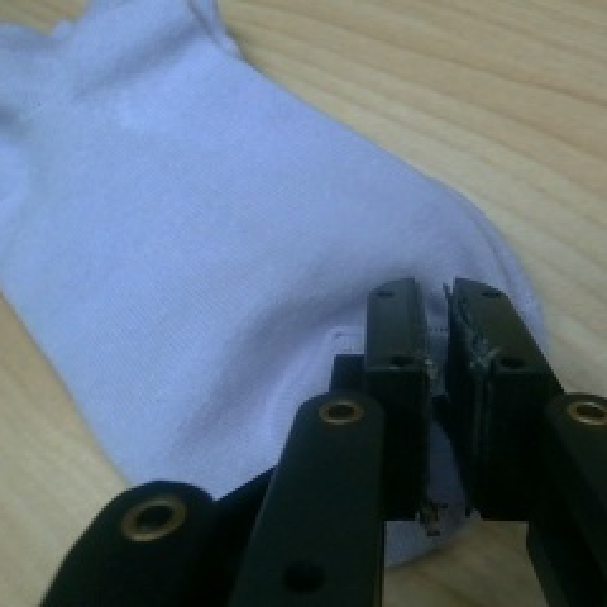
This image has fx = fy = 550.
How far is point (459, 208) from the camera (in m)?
0.108
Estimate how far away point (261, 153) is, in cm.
12.4
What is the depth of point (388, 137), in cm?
14.2
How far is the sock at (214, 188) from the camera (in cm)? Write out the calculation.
Real size: about 7.8 cm
Opposite edges: (32, 333), (313, 110)
Size in the image = sqrt((313 - 32)^2 + (333 - 110)^2) = 359 px
Distance from the camera = focal length * real size / size in the image = 550 * 7.8 / 359 = 11.9 cm
